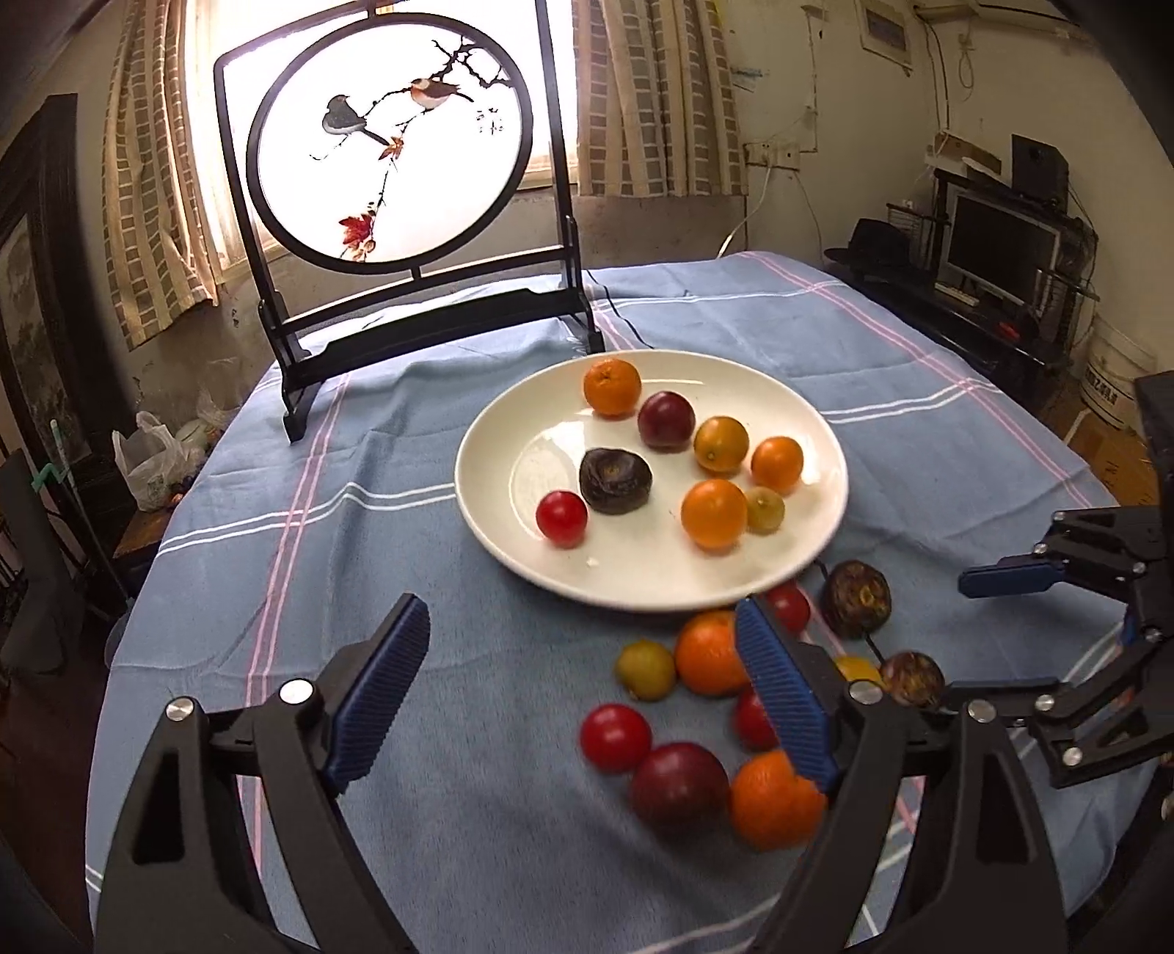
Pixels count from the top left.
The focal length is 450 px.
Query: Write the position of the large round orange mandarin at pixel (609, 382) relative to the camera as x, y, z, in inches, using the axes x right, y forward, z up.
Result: (0.9, 13.5, 3.1)
